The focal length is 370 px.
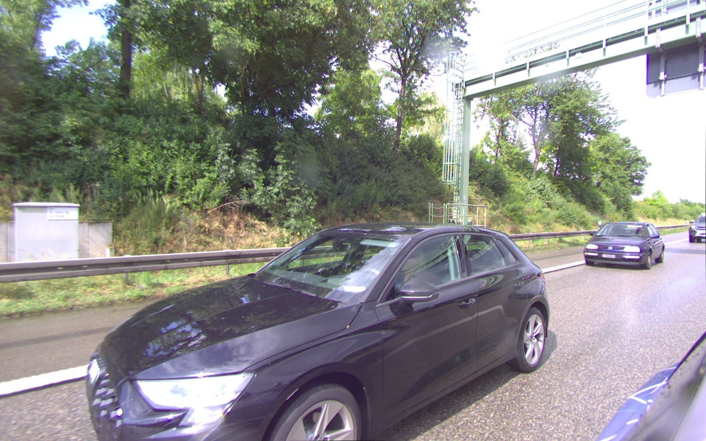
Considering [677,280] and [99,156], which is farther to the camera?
[99,156]

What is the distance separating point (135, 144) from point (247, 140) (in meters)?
3.92

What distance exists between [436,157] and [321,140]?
30.3 feet

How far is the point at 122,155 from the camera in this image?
10.6 meters

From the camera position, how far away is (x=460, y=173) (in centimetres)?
1766

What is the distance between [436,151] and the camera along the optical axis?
73.5ft

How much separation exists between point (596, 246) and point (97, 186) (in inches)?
595

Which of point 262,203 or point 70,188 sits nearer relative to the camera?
point 70,188

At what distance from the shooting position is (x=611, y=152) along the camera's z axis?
151ft

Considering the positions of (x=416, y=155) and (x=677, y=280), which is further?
(x=416, y=155)

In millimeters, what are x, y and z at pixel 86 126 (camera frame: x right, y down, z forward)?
(-7895, -2590, 11005)

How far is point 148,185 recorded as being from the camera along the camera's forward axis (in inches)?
438

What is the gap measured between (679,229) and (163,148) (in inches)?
2213

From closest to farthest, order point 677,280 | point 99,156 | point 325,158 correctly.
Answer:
1. point 677,280
2. point 99,156
3. point 325,158

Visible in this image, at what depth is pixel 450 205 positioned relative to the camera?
1788 cm

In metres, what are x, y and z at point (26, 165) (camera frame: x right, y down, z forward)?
(-8.45, -1.30, 9.58)

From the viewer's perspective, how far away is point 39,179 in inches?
369

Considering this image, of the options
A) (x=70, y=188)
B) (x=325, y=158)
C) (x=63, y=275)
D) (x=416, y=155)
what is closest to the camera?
(x=63, y=275)

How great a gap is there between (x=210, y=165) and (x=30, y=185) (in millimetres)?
4761

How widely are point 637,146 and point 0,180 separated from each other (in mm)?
59903

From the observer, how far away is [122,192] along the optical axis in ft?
33.9

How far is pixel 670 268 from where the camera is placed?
1098 cm

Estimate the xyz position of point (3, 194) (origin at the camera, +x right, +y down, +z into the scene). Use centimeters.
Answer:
(-842, -50, 891)
